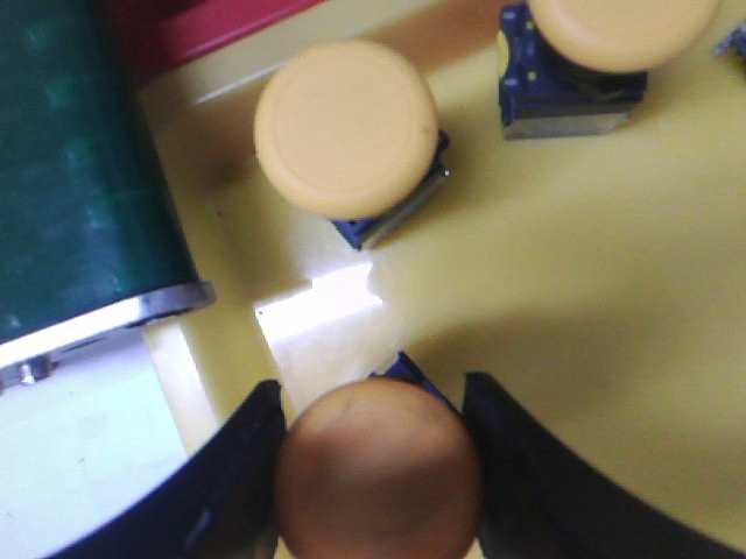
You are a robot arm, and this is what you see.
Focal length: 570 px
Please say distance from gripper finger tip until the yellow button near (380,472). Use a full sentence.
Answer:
From the end effector fingertips to the yellow button near (380,472) it is 0.9 in.
